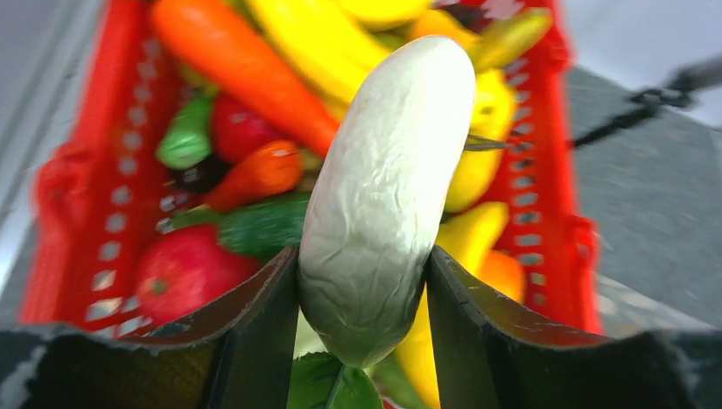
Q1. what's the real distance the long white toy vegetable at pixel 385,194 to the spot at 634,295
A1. ~0.664 m

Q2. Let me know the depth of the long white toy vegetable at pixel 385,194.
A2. ~0.121 m

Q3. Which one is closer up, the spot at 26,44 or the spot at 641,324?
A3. The spot at 26,44

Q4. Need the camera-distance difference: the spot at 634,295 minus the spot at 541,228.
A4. ~0.308 m

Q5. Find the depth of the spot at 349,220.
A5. ~0.121 m

